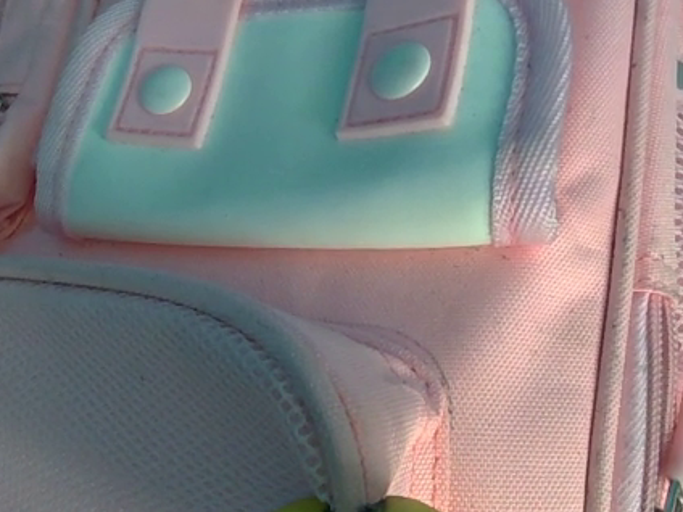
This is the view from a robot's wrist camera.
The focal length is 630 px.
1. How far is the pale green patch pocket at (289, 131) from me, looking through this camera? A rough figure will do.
13 cm
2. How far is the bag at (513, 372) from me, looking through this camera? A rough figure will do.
11 cm
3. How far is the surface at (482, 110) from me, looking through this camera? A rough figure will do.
12 cm
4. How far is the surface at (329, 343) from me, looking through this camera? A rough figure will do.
9 cm
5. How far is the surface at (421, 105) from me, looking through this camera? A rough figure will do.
12 cm
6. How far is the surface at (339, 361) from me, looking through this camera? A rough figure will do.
9 cm
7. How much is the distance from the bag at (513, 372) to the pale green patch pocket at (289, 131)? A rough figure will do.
7 cm
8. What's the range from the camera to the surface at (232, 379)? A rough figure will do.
9 cm
